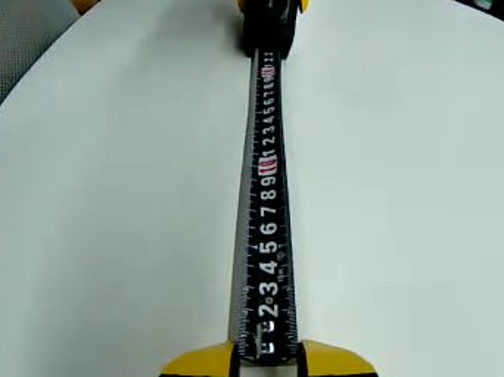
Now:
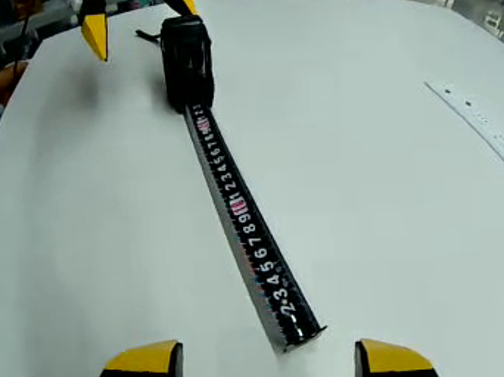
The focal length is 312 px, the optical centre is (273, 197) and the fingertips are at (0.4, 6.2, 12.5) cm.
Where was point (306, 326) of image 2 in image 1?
[282, 343]
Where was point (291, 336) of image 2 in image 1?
[252, 349]
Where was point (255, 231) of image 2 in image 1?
[273, 200]
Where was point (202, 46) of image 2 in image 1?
out of view
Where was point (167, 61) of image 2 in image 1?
out of view
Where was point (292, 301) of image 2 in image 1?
[279, 303]
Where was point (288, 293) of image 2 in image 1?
[278, 291]
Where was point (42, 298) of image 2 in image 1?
[40, 208]
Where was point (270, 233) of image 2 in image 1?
[289, 208]
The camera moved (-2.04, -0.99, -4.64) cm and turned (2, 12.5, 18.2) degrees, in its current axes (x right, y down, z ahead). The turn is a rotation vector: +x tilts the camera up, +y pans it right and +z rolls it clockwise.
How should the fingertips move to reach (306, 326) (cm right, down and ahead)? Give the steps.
In image 1: (282, 343)
Lens distortion: large, but it mostly cancels out here
Corrected for the turn = (282, 343) rotated by (-2, -12.5, -18.2) degrees = (262, 357)
Disparity in x = 262 - 306 = -44 px
Pixels from centre = 262 - 273 = -11 px
Depth = (focal length × move right - pixels from centre × move ahead) / disparity = (312 × (-2.04) - (-11) × (-4.64)) / (-44) = (-636.48 - 51.04) / (-44) = -687.52 / (-44) = 15.6 cm
Right of the camera ≈ 1.8 cm
Down from the camera ≈ 6.9 cm
Offset = (right, down, depth) - fingertips = (1.8, 6.9, 15.6) - (0.4, 6.2, 12.5) = (1.4, 0.7, 3.1) cm
Between the fingers? no
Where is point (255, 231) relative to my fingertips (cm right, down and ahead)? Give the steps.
In image 1: (273, 200)
Lens distortion: small
Corrected for the turn = (273, 200) rotated by (-2, -12.5, -18.2) degrees = (208, 222)
Disparity in x = 208 - 255 = -47 px
Pixels from centre = 208 - 273 = -65 px
Depth = (focal length × move right - pixels from centre × move ahead) / disparity = (312 × (-2.04) - (-65) × (-4.64)) / (-47) = (-636.48 - 301.6) / (-47) = -938.08 / (-47) = 20.0 cm
Right of the camera = (x - centre x) × depth / focal length = (255 - 273) × 20.0 / 312 = -1.2 cm
Down from the camera = (y - centre y) × depth / focal length = (231 - 197) × 20.0 / 312 = 2.2 cm
Offset = (right, down, depth) - fingertips = (-1.2, 2.2, 20.0) - (0.4, 6.2, 12.5) = (-1.6, -4.0, 7.5) cm
Between the fingers? no
